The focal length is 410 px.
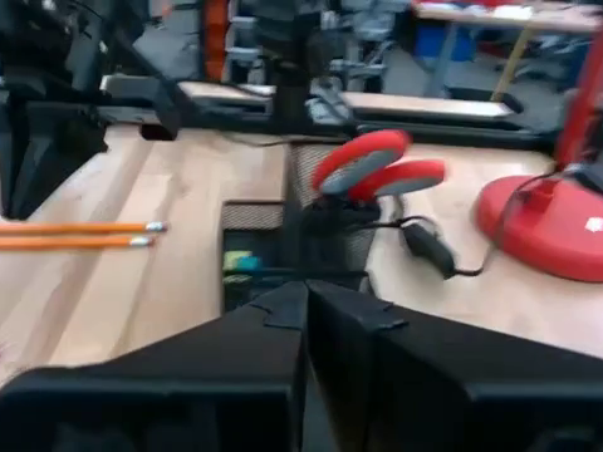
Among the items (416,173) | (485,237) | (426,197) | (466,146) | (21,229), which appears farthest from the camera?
(466,146)

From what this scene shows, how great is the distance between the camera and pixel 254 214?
375 mm

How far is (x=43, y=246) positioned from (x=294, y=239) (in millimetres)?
229

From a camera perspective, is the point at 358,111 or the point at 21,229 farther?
the point at 358,111

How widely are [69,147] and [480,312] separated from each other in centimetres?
34.1

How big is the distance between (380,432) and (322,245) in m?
0.21

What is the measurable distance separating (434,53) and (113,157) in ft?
11.87

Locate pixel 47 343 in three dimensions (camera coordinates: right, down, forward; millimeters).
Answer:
(-178, 82, 266)

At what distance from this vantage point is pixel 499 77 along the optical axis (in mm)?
3520

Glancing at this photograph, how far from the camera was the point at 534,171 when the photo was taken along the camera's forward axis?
55.6 centimetres

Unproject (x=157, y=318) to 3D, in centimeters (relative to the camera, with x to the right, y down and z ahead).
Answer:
(-10.9, 7.0, 29.6)

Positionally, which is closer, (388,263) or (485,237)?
(388,263)

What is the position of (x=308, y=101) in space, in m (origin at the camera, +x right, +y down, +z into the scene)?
(0.008, -0.168, 0.548)

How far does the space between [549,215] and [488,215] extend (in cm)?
5.5

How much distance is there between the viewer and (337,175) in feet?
0.79

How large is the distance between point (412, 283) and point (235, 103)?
1.205 ft

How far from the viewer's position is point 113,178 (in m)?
0.43

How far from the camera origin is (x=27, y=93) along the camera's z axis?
0.25m

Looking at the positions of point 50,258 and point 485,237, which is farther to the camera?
point 485,237

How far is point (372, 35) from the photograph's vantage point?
6.686 feet

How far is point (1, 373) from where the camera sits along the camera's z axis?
0.24m

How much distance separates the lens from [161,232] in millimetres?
372

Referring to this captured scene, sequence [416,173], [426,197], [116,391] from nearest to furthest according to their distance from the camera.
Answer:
[116,391] → [416,173] → [426,197]
